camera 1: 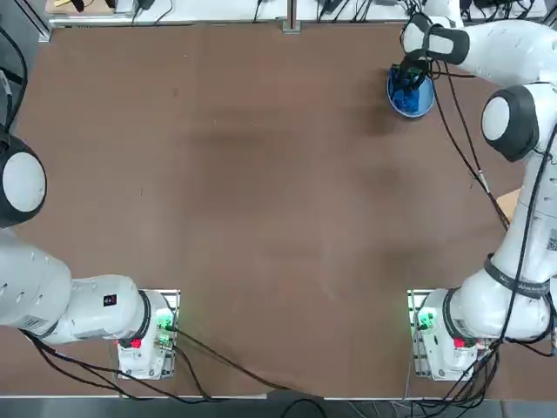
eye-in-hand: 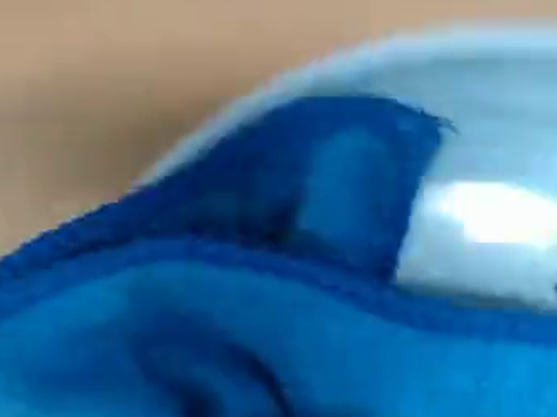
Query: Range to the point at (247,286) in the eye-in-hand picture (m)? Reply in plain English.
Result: Looks like 0.128m.
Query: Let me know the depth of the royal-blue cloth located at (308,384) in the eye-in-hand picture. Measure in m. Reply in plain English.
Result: 0.130m or so.
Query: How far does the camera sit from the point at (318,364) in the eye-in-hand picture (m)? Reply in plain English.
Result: About 0.130m from the camera.
